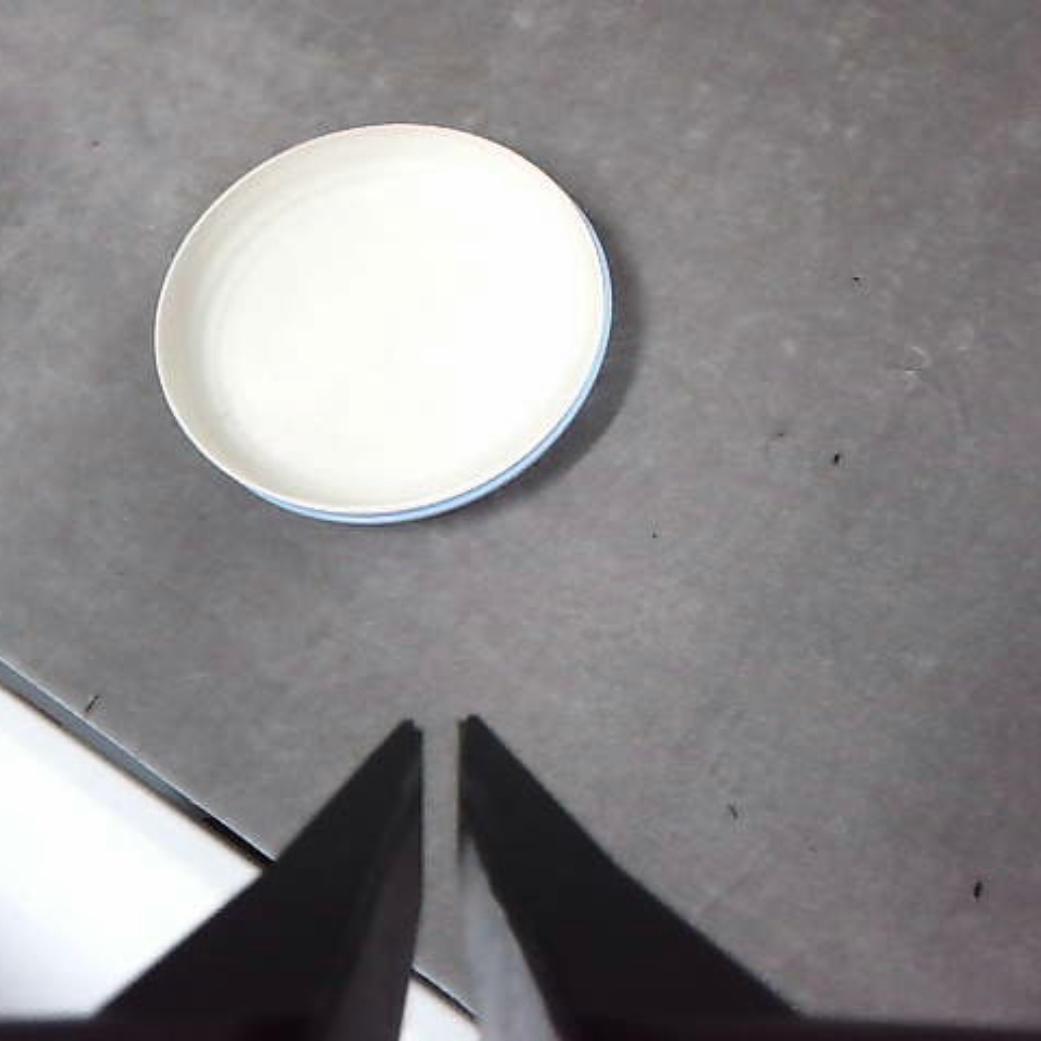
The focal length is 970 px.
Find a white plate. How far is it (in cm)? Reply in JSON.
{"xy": [382, 326], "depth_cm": 46.0}
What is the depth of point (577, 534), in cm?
40.8
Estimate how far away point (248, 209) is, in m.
0.484
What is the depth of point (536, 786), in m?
0.101
